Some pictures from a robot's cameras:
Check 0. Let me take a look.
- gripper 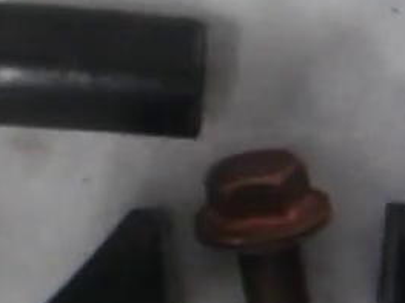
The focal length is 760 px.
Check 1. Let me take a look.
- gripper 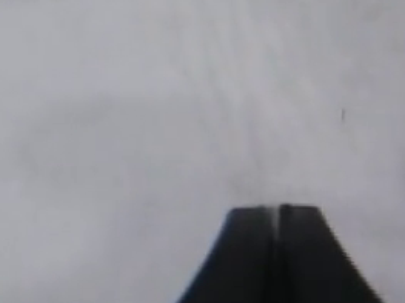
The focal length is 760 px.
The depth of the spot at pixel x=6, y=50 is 269 mm.
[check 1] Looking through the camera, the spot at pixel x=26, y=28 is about 273 mm away.
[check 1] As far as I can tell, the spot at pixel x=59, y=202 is 249 mm from the camera.
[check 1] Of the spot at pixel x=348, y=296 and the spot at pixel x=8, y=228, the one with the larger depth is the spot at pixel x=8, y=228.
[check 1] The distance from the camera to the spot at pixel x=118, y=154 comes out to 257 mm.
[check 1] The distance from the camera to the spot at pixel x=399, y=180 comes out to 261 mm.
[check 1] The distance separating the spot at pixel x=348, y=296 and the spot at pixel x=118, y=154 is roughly 174 mm.
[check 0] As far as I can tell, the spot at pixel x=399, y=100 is 119 mm from the camera.
